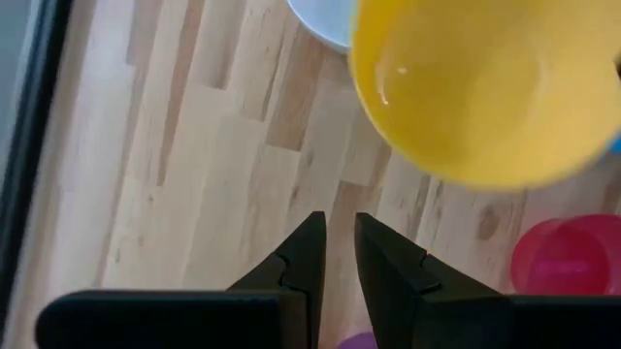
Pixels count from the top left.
Operator: Tell me which way, left or right, the TCP should go for the yellow bowl seen at [486, 78]. Tell me briefly.
Robot: Right, as far as I can tell.
Operator: Report the depth value at the white bowl seen at [322, 19]. Roughly is fine. Tell me briefly.
Robot: 26 cm.
Operator: Depth estimate for the yellow bowl seen at [486, 78], please. Roughly is fine. Tell me briefly.
Robot: Estimated at 16 cm.
Operator: Should the gripper go up or down in the onboard camera view so it's aimed squarely at the white bowl seen at [322, 19]? Tell me briefly.
Robot: In the picture, up.
